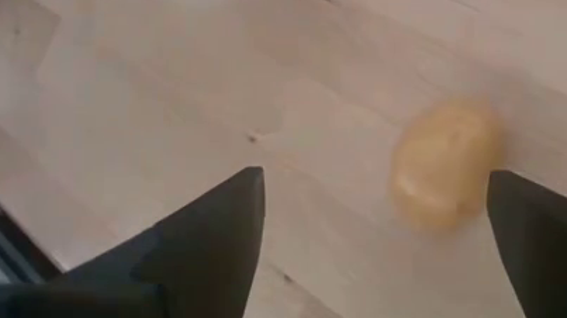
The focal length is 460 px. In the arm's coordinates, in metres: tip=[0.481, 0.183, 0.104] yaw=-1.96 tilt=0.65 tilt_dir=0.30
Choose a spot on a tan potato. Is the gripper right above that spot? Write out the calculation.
Tan potato: at (448, 152)
Spot straight below the gripper: (458, 176)
Offset right in the image ≈ -0.002 m
Offset up in the image ≈ 0.009 m
Image right, in the arm's axes = (cos(yaw), sin(yaw)) = (cos(-1.96), sin(-1.96)) = (-0.379, -0.925)
Image up, in the arm's axes = (-sin(yaw), cos(yaw)) = (0.925, -0.379)
Move = offset right * image right + offset up * image up = -0.002 * (-0.379, -0.925) + 0.009 * (0.925, -0.379) = (0.009, -0.002) m
Goal = tip + move = (0.481, 0.183) + (0.009, -0.002) = (0.490, 0.181) m
Length of the move = sqrt(0.009^2 + (-0.002)^2) = 0.009 m
Lined up (within 0.02 m)? 0.009 < 0.02, so yes
